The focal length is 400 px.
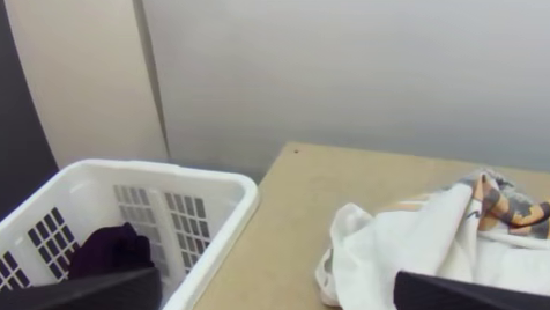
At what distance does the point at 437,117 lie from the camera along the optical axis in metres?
0.677

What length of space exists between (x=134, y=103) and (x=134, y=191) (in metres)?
0.369

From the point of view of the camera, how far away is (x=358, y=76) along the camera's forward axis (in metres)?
0.701

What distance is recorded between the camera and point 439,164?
0.563 meters

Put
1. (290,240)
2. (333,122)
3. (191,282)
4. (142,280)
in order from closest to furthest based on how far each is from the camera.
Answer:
(142,280), (191,282), (290,240), (333,122)

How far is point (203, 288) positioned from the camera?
0.405 m

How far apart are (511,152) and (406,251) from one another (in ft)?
1.554

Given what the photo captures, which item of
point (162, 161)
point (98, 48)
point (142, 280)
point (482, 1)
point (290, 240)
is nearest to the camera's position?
point (142, 280)

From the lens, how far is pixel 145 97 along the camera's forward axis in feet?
3.048

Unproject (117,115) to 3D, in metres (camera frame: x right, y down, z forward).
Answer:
(-0.419, -0.110, 1.001)

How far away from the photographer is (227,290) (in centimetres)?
40.2

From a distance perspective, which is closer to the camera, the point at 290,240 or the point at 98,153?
the point at 290,240

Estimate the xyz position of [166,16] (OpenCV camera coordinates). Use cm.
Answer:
(-22.8, -29.6, 79.2)

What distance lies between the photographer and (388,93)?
693mm

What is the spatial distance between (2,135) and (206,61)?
2.526 feet

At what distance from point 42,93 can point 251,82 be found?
2.460 feet

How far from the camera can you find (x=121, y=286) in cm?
8.1

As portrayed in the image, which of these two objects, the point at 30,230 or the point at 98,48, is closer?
the point at 30,230

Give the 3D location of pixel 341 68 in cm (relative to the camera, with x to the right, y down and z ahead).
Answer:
(12.0, -15.7, 70.7)

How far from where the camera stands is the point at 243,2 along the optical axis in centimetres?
71.4

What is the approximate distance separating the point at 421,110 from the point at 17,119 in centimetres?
117.2

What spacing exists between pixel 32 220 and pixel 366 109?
63.6 centimetres

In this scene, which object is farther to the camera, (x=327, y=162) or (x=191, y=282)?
(x=327, y=162)
